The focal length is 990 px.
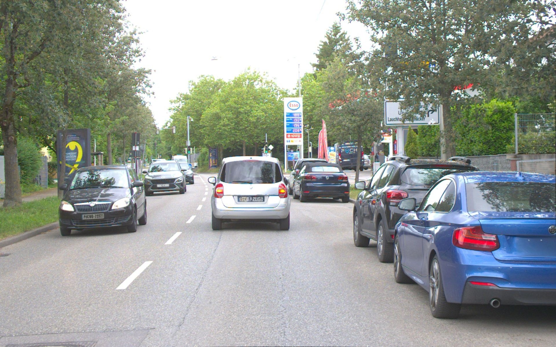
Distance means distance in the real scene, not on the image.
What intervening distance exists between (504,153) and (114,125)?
15.8 metres

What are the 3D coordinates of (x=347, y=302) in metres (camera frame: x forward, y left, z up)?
(10.58, -0.77, -1.41)

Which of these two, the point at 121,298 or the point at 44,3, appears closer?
the point at 121,298

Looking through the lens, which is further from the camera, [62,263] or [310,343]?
[62,263]

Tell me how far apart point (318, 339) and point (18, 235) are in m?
13.1

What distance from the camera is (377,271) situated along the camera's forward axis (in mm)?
13486

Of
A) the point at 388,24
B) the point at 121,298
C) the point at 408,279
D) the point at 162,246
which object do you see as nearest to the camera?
the point at 121,298

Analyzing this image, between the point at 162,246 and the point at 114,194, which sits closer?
the point at 162,246

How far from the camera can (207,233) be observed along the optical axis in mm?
20156

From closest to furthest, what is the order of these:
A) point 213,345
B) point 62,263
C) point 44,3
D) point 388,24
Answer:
1. point 213,345
2. point 62,263
3. point 44,3
4. point 388,24

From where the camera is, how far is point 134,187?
2221 centimetres

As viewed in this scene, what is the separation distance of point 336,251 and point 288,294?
504 cm

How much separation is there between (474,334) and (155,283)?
4.72 meters

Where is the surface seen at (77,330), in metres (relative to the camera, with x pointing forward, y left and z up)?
(9.07, 1.82, -1.46)

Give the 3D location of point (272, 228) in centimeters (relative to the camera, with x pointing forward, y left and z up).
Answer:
(2117, 7, -124)

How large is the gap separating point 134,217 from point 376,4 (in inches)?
292

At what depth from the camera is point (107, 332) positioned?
8.90m

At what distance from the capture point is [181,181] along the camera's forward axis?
44993mm

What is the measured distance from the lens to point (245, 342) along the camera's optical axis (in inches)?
326

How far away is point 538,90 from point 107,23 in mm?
16041

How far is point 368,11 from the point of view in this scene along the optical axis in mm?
23732

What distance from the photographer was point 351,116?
4215 centimetres

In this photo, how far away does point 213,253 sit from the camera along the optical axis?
15.9m
